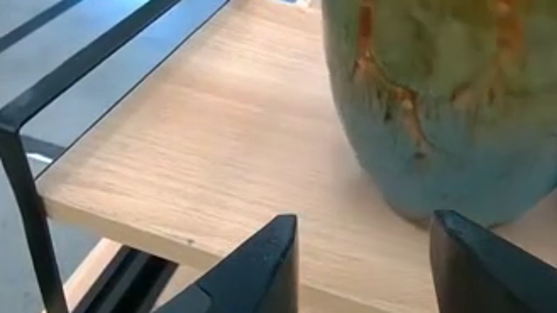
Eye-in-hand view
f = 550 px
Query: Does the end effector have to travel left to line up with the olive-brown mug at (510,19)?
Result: no
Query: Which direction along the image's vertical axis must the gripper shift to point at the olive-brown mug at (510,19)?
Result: Direction: up.
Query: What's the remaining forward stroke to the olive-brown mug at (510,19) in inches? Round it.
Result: Around 1 inch forward.
